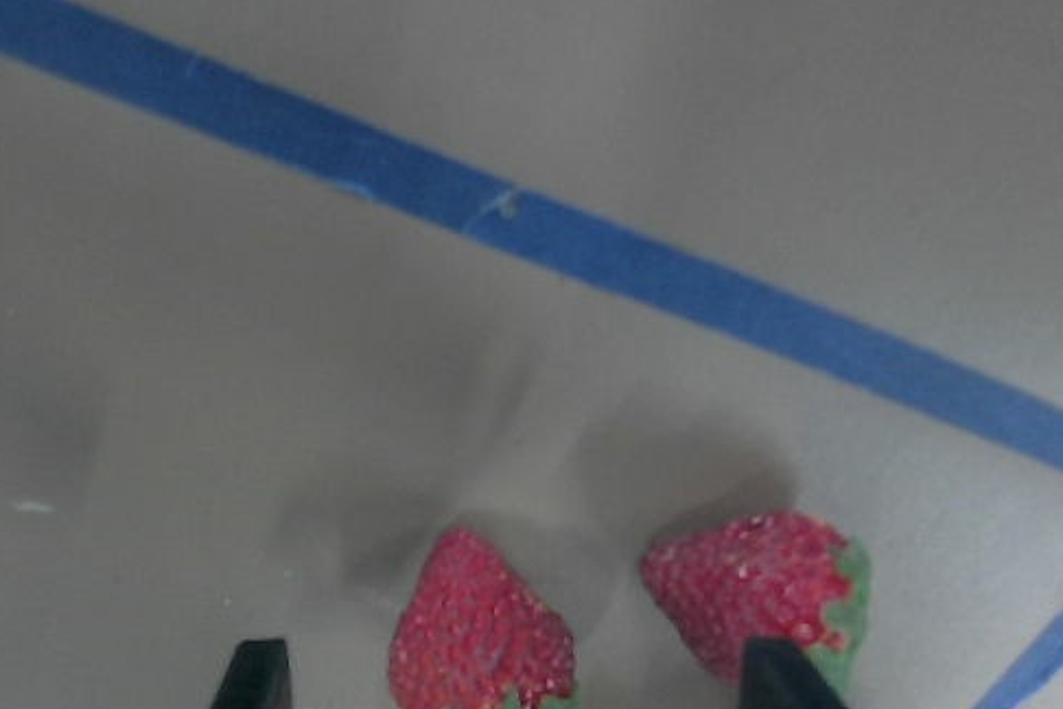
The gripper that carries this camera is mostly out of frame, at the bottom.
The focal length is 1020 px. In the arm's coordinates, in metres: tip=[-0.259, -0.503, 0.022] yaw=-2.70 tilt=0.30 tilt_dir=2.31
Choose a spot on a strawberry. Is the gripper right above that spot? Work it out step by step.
Strawberry: pixel (480, 651)
Spot straight below the gripper: (514, 689)
Gap right in the image ≈ -0.005 m
Gap up in the image ≈ 0.006 m
Image right, in the arm's axes = (cos(yaw), sin(yaw)) = (cos(-2.70), sin(-2.70)) = (-0.904, -0.427)
Image up, in the arm's axes = (-sin(yaw), cos(yaw)) = (0.427, -0.904)
Move = gap right · image right + gap up · image up = -0.005 · (-0.904, -0.427) + 0.006 · (0.427, -0.904) = (0.007, -0.003) m
Target = tip + move = (-0.259, -0.503) + (0.007, -0.003) = (-0.252, -0.506) m
Distance to move = √(0.007² + (-0.003)²) = 0.008 m
Lined up (within 0.02 m)? 0.008 < 0.02, so yes
